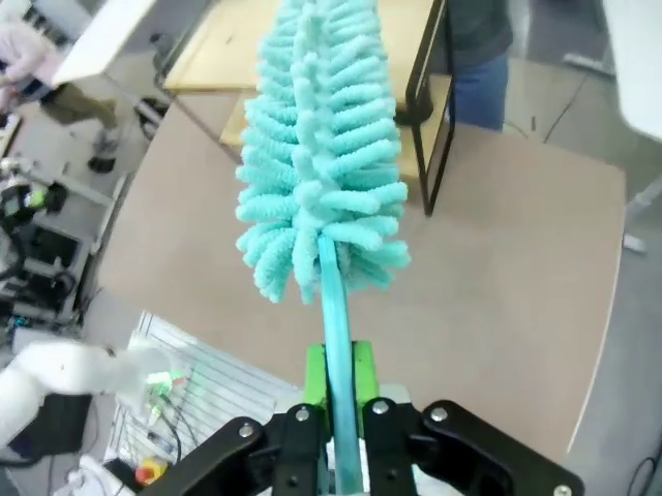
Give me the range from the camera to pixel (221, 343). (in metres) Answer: It's 0.744 metres away.
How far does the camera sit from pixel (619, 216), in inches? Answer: Estimated at 22.2 inches.
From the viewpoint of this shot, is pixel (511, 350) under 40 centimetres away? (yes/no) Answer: no
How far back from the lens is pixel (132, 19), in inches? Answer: I'd say 51.2 inches.
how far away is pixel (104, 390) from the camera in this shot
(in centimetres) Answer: 72.2 centimetres, roughly.
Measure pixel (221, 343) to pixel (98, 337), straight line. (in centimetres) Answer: Roughly 181.1 centimetres.
